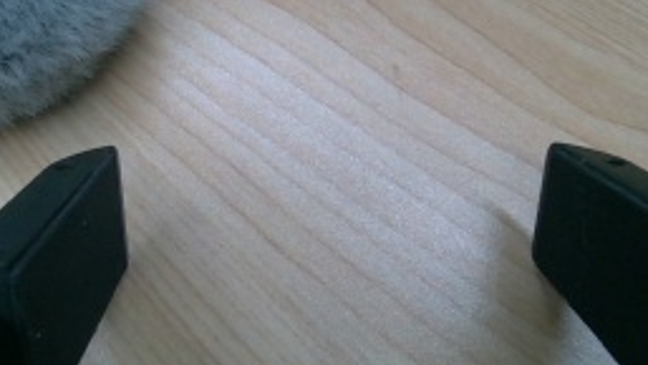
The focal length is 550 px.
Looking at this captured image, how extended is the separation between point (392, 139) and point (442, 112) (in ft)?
0.045

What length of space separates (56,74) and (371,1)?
0.246 feet

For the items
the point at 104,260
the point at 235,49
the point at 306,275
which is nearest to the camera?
the point at 104,260

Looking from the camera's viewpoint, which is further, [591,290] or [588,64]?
[588,64]

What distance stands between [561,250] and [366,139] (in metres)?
0.044

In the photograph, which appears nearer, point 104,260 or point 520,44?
point 104,260

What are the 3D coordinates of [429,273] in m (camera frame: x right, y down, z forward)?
(0.020, 0.017, 0.106)

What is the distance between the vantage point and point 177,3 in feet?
0.420

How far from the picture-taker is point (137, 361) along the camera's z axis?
0.311 ft

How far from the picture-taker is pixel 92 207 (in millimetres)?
73

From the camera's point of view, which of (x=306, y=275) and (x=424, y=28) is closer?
(x=306, y=275)

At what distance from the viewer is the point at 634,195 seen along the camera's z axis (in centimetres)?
7.5

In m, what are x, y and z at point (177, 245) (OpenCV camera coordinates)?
(-0.028, 0.012, 0.104)

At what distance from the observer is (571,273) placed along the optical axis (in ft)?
0.286

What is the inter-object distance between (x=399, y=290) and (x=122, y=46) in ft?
0.266

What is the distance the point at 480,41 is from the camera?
0.428 ft

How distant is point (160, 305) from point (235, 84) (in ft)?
0.164

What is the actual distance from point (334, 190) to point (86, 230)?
0.172 feet

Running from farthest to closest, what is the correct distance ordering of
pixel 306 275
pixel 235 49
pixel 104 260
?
pixel 235 49 → pixel 306 275 → pixel 104 260

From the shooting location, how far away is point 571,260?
3.43 inches

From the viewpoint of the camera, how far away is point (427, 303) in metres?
0.104

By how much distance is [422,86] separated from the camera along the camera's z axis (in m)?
0.124

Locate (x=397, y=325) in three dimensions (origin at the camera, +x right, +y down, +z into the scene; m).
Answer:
(0.013, 0.025, 0.101)
